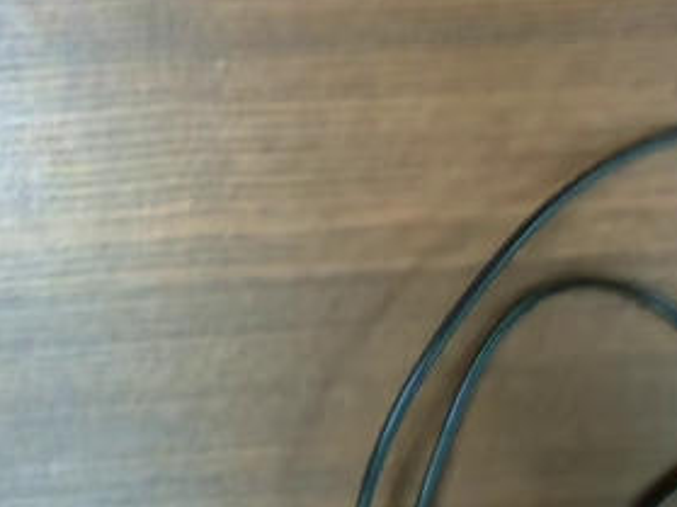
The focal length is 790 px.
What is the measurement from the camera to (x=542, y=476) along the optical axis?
0.201m

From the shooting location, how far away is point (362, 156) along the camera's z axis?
0.630 ft

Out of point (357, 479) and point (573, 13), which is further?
point (357, 479)

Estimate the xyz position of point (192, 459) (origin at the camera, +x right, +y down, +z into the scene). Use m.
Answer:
(-0.038, 0.054, 0.206)

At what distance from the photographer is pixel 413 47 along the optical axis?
18.8 centimetres

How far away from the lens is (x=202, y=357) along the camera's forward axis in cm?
20.1

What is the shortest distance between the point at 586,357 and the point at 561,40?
0.257ft

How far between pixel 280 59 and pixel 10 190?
71mm

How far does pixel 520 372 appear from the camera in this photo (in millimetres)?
197

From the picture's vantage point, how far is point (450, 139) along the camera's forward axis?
0.190m

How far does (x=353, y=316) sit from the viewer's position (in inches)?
7.79

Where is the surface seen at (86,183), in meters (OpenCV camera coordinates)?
(-0.059, -0.016, 0.197)

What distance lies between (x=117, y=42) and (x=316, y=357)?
8.7 cm

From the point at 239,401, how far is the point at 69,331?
45 mm

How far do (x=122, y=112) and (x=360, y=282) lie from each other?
0.068 metres

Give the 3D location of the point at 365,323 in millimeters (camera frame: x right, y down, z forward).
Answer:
(7, 18, 198)

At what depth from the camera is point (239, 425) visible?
20.4 cm

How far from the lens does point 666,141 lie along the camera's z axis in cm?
18.6

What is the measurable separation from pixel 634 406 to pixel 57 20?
0.168 meters
